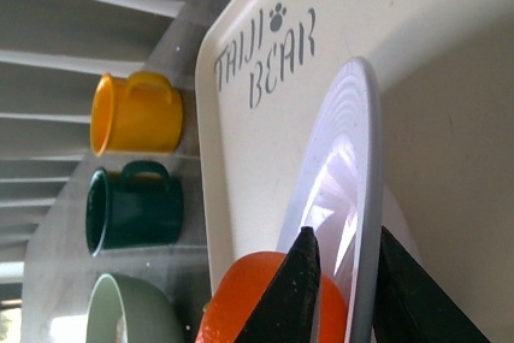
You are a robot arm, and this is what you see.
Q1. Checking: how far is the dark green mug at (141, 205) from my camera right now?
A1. That's 40.0 cm.

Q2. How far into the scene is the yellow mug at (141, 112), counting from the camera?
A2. It's roughly 41.7 cm from the lens.

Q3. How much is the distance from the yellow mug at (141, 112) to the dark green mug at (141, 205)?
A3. Around 8.0 cm, point to point.

